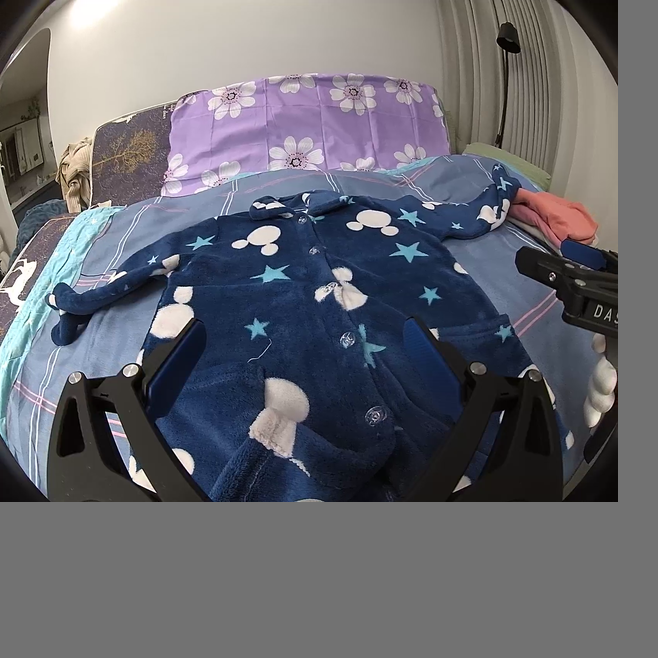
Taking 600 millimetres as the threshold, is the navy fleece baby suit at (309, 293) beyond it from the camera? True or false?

false

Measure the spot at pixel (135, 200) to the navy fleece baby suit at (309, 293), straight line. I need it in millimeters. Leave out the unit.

1016

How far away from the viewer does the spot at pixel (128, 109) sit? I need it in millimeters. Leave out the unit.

844

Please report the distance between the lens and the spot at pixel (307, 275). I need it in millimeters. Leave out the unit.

301

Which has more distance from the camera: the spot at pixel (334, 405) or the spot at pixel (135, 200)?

spot at pixel (135, 200)

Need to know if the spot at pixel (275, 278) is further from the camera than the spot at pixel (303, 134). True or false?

false

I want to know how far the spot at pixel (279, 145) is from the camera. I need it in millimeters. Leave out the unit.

965

